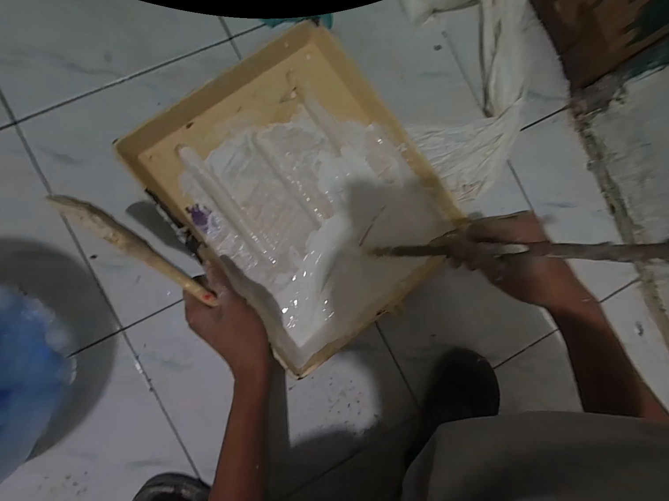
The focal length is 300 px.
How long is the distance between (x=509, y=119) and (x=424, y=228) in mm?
186

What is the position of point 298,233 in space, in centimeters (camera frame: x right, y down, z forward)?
(-4.7, -2.3, 39.9)

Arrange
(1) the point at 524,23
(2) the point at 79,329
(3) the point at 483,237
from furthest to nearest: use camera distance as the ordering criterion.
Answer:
(1) the point at 524,23, (2) the point at 79,329, (3) the point at 483,237

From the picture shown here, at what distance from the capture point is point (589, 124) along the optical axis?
0.476 metres

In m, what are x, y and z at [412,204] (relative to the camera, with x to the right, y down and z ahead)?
(0.109, -0.064, 0.419)

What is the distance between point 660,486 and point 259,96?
0.452 metres

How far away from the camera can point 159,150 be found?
0.361 metres

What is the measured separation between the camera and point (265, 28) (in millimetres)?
435

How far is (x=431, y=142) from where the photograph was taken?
1.359 ft

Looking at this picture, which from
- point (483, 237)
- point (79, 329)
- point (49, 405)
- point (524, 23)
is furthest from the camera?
point (524, 23)

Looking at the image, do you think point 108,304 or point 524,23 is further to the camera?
point 524,23

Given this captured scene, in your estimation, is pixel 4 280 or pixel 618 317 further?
pixel 618 317

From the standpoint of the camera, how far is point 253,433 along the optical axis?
0.976 ft

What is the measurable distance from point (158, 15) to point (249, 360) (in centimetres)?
47.1

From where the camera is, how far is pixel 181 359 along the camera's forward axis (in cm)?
40.1

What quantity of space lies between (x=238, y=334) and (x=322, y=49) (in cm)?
36.2

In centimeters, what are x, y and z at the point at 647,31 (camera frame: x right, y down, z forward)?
(38.6, -27.0, 37.1)

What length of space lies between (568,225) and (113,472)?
0.725 metres

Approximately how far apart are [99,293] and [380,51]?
53.6cm

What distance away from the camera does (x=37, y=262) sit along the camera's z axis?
0.388 metres

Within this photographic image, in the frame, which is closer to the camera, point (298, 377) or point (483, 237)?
point (483, 237)

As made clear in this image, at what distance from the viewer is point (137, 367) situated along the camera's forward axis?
38.9 cm

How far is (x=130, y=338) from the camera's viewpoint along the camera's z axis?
1.284 ft
